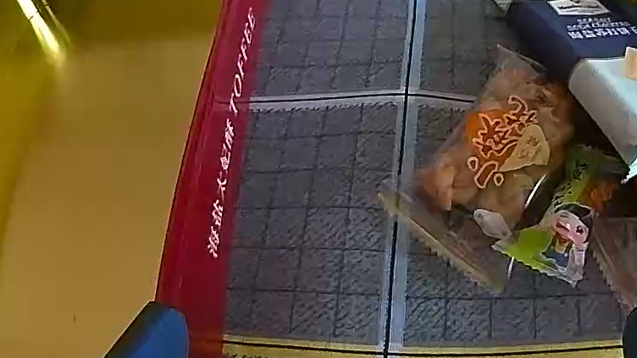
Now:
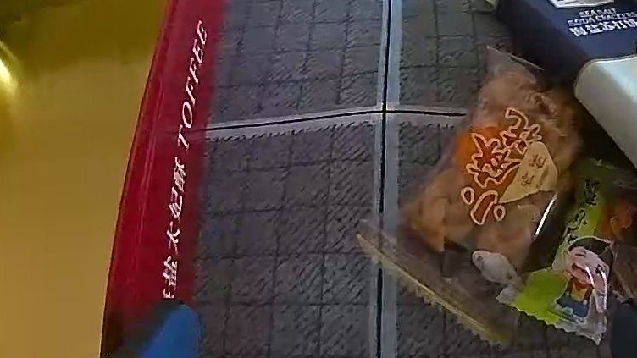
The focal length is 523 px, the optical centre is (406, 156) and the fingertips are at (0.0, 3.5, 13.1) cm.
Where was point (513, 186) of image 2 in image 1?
[511, 158]
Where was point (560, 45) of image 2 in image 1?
[558, 45]
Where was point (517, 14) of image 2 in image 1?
[523, 19]
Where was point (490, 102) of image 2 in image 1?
[496, 92]
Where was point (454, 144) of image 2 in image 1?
[464, 123]
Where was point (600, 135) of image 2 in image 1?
[588, 123]
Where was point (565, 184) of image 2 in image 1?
[556, 162]
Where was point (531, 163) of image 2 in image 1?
[528, 141]
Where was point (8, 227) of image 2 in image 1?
[55, 181]
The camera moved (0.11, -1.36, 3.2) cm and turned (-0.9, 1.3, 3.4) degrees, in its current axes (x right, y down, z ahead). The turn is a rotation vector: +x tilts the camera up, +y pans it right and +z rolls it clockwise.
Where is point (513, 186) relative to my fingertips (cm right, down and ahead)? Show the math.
In image 1: (511, 158)
Lens distortion: small
With the camera's turn undone = (511, 158) rotated by (0.9, -1.3, -3.4) degrees = (498, 144)
Parallax in y = 144 − 186 = -42 px
Pixels from centre = 144 − 156 = -12 px
Depth = (focal length × move down − pixels from centre × move ahead) ÷ parallax = (523 × (-1.36) − (-12) × 3.2) ÷ (-42) = (-711.28 − (-38.4)) ÷ (-42) = -672.88 ÷ (-42) = 16.0 cm
Right of the camera = (x − centre x) × depth ÷ focal length = (513 − 406) × 16.0 ÷ 523 = 3.3 cm
Down from the camera = (y − centre y) × depth ÷ focal length = (186 − 156) × 16.0 ÷ 523 = 0.9 cm
Offset = (right, down, depth) − fingertips = (3.3, 0.9, 16.0) − (0.0, 3.5, 13.1) = (3.3, -2.6, 2.9) cm
Between the fingers? no
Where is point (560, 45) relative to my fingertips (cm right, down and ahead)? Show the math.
In image 1: (558, 45)
Lens distortion: small
With the camera's turn undone = (558, 45) rotated by (0.9, -1.3, -3.4) degrees = (539, 29)
Parallax in x = 539 − 560 = -21 px
Pixels from centre = 539 − 406 = 133 px
Depth = (focal length × move right − pixels from centre × move ahead) ÷ parallax = (523 × 0.11 − 133 × 3.2) ÷ (-21) = (57.53 − 425.6) ÷ (-21) = -368.07 ÷ (-21) = 17.5 cm
Right of the camera ≈ 5.4 cm
Down from the camera ≈ -3.9 cm
Offset = (right, down, depth) − fingertips = (5.4, -3.9, 17.5) − (0.0, 3.5, 13.1) = (5.4, -7.4, 4.4) cm
Between the fingers? no
